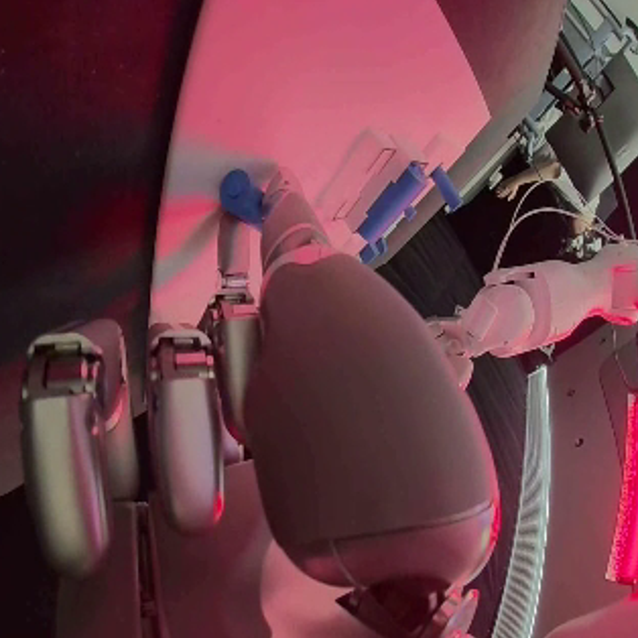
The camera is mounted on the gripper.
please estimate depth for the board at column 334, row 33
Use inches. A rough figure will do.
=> 3 inches
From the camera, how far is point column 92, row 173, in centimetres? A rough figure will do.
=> 6 centimetres
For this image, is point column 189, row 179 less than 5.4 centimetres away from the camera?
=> no
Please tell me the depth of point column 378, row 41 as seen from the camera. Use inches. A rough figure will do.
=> 3 inches
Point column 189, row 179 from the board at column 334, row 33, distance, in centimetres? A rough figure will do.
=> 7 centimetres
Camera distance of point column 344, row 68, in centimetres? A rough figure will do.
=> 9 centimetres
